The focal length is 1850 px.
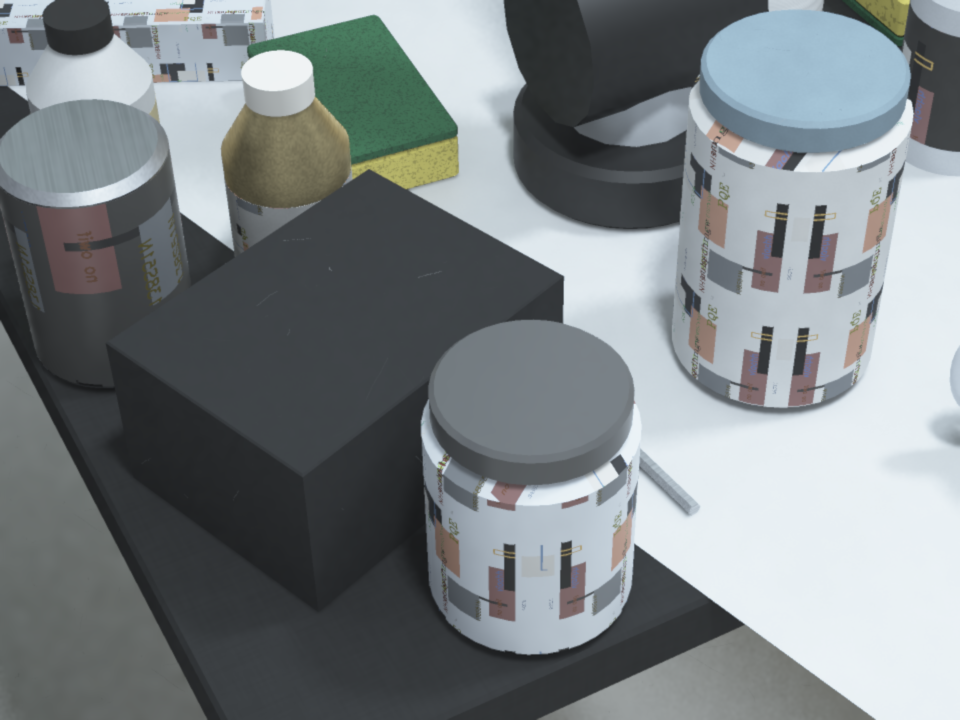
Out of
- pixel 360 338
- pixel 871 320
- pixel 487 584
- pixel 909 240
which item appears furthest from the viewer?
pixel 909 240

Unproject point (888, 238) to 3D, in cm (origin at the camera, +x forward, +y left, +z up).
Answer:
(76.7, -16.9, 5.0)

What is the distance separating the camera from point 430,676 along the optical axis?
0.707m

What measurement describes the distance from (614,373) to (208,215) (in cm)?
31.6

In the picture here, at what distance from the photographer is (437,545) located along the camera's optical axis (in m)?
0.696

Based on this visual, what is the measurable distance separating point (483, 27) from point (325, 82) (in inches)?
5.10

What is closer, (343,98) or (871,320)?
(871,320)

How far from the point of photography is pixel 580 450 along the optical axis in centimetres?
64.2

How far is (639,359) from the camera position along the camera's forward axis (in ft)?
2.739

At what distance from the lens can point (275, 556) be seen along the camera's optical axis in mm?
729

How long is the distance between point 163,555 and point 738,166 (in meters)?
0.279

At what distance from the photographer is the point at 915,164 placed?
3.067ft

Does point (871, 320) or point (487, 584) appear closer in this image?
point (487, 584)

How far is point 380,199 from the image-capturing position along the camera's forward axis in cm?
79.5

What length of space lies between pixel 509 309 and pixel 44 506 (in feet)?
3.735

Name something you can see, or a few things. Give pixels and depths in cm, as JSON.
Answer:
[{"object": "jar", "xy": [531, 485], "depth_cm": 65.0}]

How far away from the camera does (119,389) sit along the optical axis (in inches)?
29.39

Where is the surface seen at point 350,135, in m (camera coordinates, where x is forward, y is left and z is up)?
(0.911, 0.064, 0.110)
